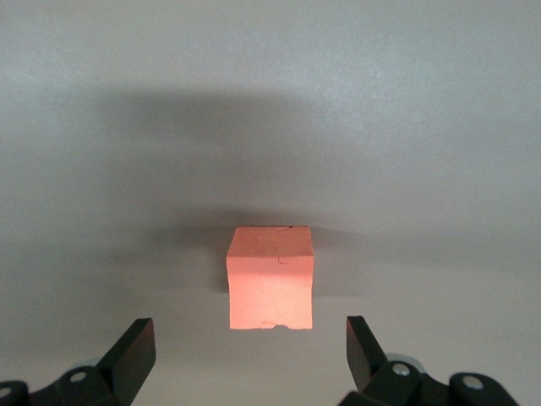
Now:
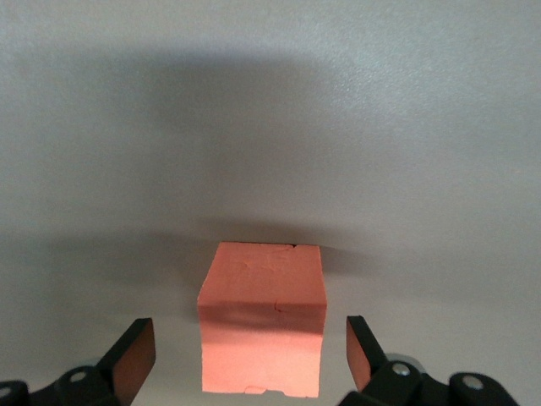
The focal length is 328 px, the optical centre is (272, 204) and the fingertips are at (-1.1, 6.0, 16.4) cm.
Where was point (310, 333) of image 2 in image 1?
[304, 280]
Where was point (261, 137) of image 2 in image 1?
[263, 149]
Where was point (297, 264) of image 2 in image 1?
[293, 237]
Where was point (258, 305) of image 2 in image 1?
[267, 261]
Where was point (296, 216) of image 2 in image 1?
[291, 205]
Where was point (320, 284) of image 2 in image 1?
[310, 247]
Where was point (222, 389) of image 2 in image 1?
[244, 326]
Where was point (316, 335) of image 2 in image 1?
[308, 280]
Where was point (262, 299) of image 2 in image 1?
[269, 257]
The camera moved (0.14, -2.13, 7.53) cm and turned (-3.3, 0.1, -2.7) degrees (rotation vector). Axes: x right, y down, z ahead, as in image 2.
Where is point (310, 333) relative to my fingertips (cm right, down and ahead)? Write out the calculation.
Same point in image 1: (304, 280)
Lens distortion: small
Without the rotation = (304, 280) rotated by (3.3, -0.1, 2.7) degrees = (300, 262)
Shift in y = 262 − 333 = -71 px
Pixels from centre = 262 − 204 = 58 px
Depth = (focal length × move down − pixels from centre × move ahead) / shift = (328 × (-2.13) − 58 × 7.53) / (-71) = (-698.64 − 436.74) / (-71) = -1135.38 / (-71) = 16.0 cm
Right of the camera = (x − centre x) × depth / focal length = (310 − 272) × 16.0 / 328 = 1.9 cm
Down from the camera = (y − centre y) × depth / focal length = (333 − 204) × 16.0 / 328 = 6.3 cm
From the fingertips = (right, down, depth) − fingertips = (1.9, 6.3, 16.0) − (-1.1, 6.0, 16.4) = (3.0, 0.3, -0.4) cm
Would the fingertips close on that exact spot? maybe
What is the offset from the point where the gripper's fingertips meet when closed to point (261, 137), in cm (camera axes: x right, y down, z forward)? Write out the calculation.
Same point in image 1: (263, 149)
Lens distortion: small
Without the rotation = (263, 149) rotated by (3.3, -0.1, 2.7) degrees = (265, 129)
Shift in y = 129 − 137 = -8 px, too small to triangulate
Estimated depth ≈ 18.2 cm
Right of the camera = (x − centre x) × depth / focal length = (261 − 272) × 18.2 / 328 = -0.6 cm
Down from the camera = (y − centre y) × depth / focal length = (137 − 204) × 18.2 / 328 = -3.7 cm
From the fingertips = (right, down, depth) − fingertips = (-0.6, -3.7, 18.2) − (-1.1, 6.0, 16.4) = (0.5, -9.7, 1.8) cm
Would the fingertips close on that exact spot? no
